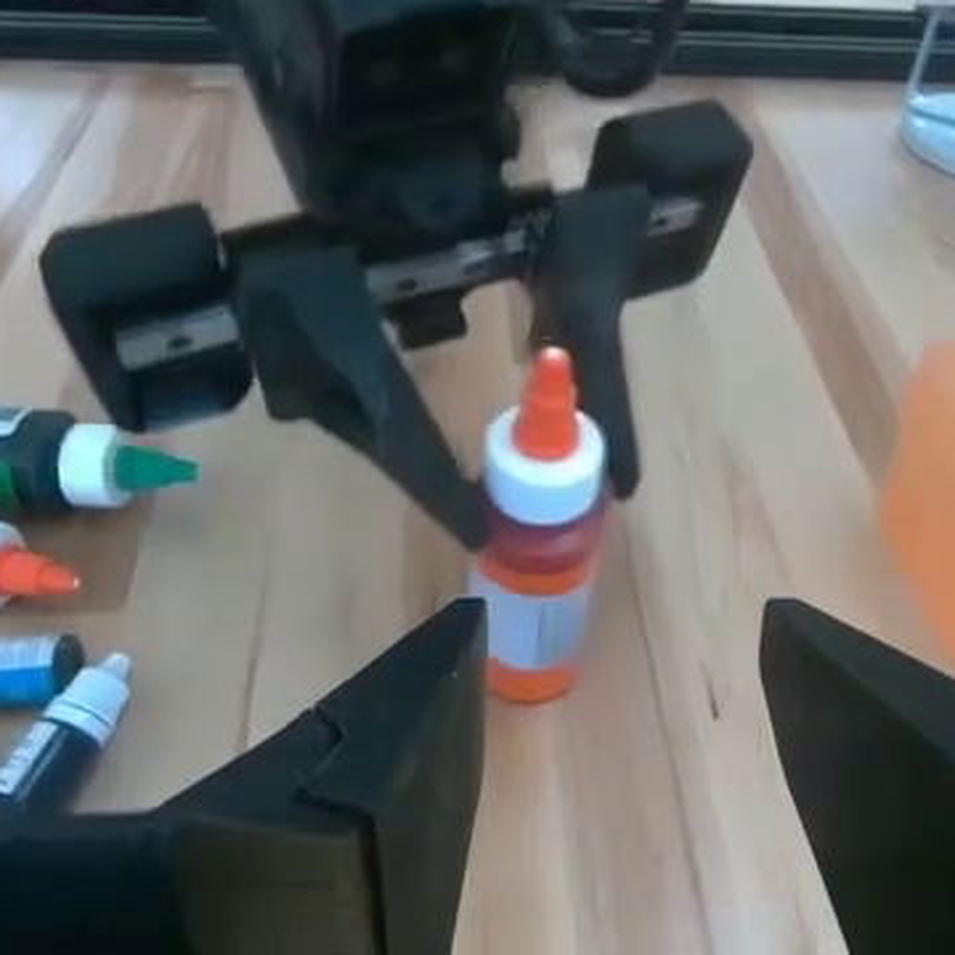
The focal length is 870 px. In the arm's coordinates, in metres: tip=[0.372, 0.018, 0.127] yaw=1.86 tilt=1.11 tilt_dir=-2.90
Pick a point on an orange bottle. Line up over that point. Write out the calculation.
Orange bottle: at (542, 542)
Where the gripper would land: (535, 948)
Offset right in the picture ≈ -0.006 m
Offset up in the picture ≈ 0.065 m
Picture right, in the arm's axes = (cos(yaw), sin(yaw)) = (cos(1.86), sin(1.86)) = (-0.285, 0.958)
Picture up, in the arm's axes = (-sin(yaw), cos(yaw)) = (-0.958, -0.285)
Move = offset right · picture right + offset up · picture up = -0.006 · (-0.285, 0.958) + 0.065 · (-0.958, -0.285) = (-0.061, -0.024) m
New position = tip + move = (0.372, 0.018) + (-0.061, -0.024) = (0.311, -0.006) m
Distance to move = √((-0.061)² + (-0.024)²) = 0.066 m
Lined up to begin with (within 0.02 m)? 0.066 ≥ 0.02, so no
